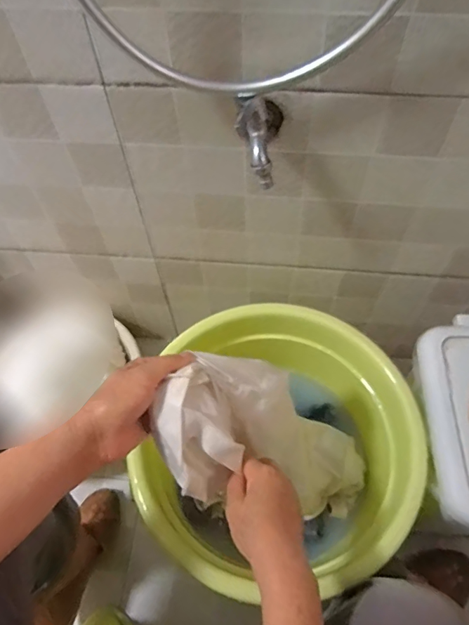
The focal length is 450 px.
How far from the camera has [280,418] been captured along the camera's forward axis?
582 millimetres

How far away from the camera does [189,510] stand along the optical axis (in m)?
0.64

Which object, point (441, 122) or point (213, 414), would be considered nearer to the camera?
point (213, 414)

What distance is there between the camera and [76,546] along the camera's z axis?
66.3cm

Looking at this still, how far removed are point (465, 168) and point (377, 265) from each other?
0.20m

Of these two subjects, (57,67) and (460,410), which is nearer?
(57,67)

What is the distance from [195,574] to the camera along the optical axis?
502 mm

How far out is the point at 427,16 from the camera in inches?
15.84

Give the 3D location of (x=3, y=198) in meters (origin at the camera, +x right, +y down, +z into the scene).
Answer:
(-0.333, -0.165, 0.656)

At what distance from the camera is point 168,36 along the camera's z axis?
431mm

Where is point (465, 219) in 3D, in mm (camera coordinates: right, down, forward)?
(305, -122, 598)

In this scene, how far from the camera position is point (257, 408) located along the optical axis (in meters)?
0.47

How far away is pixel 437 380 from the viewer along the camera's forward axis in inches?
22.54

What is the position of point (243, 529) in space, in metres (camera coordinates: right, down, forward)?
(0.008, 0.188, 0.394)

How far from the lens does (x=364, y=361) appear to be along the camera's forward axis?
61.8 cm

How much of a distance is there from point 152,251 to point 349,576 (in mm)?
522

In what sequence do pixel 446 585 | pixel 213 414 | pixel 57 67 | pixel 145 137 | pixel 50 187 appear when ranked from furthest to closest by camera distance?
1. pixel 446 585
2. pixel 50 187
3. pixel 145 137
4. pixel 57 67
5. pixel 213 414

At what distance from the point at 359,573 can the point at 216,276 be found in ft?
1.54

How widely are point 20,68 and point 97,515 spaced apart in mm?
671

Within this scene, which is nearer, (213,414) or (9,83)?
(213,414)

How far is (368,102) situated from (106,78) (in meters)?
0.28

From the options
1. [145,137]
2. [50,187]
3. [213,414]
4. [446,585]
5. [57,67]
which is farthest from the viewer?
[446,585]

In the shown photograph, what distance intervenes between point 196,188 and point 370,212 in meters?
0.23
